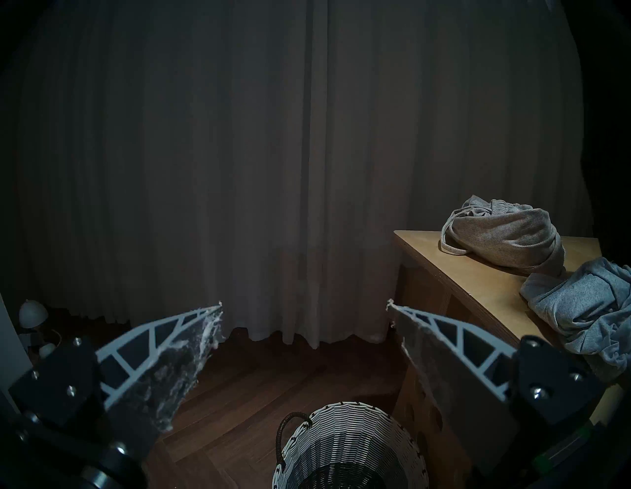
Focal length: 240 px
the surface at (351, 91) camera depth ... 36.0 inches
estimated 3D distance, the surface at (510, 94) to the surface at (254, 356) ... 69.2 inches
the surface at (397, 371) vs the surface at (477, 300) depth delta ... 31.6 inches
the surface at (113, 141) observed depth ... 37.2 inches
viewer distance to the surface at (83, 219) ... 41.4 inches
